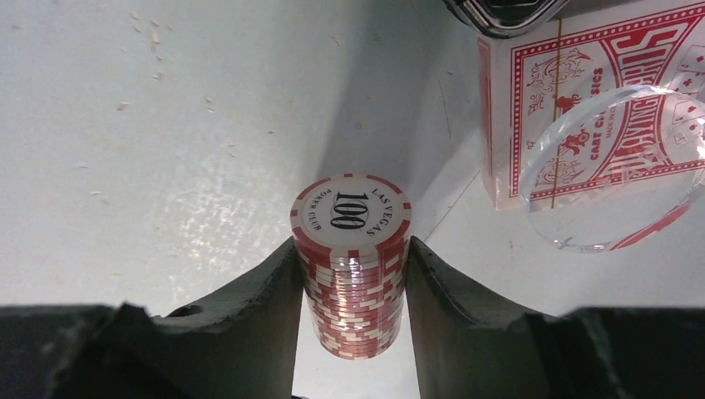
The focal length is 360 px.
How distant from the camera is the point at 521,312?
0.07 metres

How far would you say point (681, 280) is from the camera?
189mm

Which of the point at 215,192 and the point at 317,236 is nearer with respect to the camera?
the point at 317,236

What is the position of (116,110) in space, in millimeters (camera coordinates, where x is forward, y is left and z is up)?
(129, 87, 33)

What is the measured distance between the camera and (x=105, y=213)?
0.507ft

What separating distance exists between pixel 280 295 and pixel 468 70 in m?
0.10

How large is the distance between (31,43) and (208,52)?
0.186ft

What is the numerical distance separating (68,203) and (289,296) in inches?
4.44

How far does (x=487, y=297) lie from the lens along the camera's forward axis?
8.3 cm

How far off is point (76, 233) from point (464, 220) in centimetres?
17.6

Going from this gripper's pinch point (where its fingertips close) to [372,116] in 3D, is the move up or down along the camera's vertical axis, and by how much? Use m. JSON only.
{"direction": "up", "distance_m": 0.049}

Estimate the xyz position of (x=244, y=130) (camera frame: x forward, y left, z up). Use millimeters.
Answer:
(135, 42, 26)

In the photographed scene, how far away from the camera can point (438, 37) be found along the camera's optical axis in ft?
0.39

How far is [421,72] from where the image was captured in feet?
0.41

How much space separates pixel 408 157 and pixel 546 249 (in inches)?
3.49

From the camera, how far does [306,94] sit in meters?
0.13

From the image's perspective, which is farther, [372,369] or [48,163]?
[372,369]

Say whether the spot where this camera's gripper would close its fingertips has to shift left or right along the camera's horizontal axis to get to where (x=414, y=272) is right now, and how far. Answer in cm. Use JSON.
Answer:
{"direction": "right", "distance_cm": 2.0}

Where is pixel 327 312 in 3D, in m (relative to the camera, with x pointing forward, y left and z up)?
(0.130, 0.010, -0.041)

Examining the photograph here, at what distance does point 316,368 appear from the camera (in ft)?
0.74

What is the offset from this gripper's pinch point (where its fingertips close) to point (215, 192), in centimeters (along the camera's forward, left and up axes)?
(0.1, 5.8, 2.1)

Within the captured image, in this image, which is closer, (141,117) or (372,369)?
(141,117)

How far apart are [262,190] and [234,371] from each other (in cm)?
9.4

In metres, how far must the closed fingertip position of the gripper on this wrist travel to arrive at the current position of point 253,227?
0.05

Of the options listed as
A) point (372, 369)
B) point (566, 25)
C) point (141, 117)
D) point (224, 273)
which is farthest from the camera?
point (372, 369)

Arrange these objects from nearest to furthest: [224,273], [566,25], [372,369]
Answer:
1. [566,25]
2. [224,273]
3. [372,369]

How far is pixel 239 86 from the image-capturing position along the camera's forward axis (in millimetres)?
126
